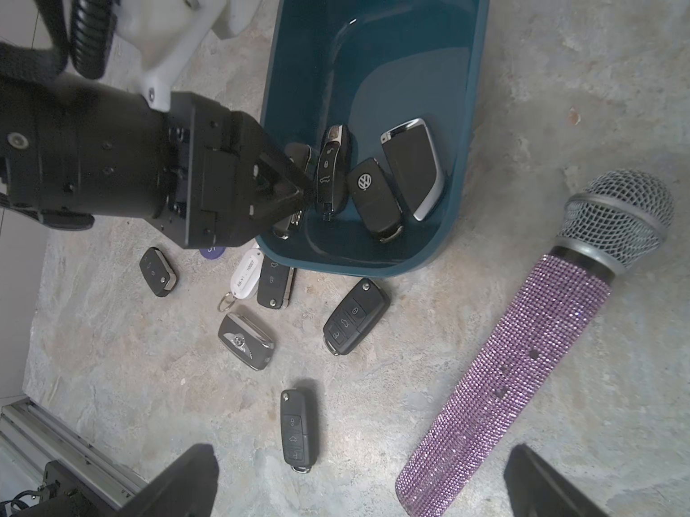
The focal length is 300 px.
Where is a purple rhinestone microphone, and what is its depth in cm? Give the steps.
Pixel: (523, 349)
Edge pixels: (396, 491), (652, 176)
Size in pixels = sqrt((652 - 396)**2 + (491 - 176)**2) = 406 px
Real size ~ 23.8 cm
Depth = focal length * real size / size in pixels = 300 * 23.8 / 406 = 17.6 cm
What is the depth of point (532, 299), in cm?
18.3
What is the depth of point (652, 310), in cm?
18.8
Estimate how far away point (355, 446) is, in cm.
26.6
